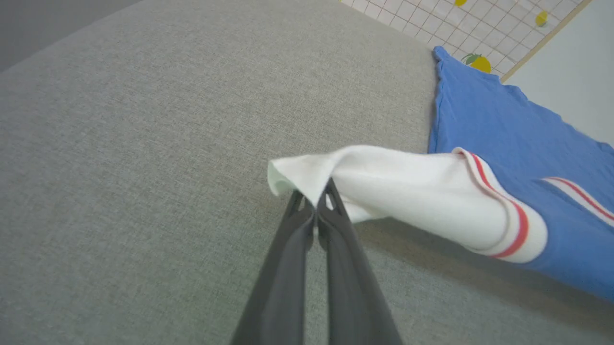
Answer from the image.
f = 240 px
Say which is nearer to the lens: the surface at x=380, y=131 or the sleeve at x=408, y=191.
sleeve at x=408, y=191
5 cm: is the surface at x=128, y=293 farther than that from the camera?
yes
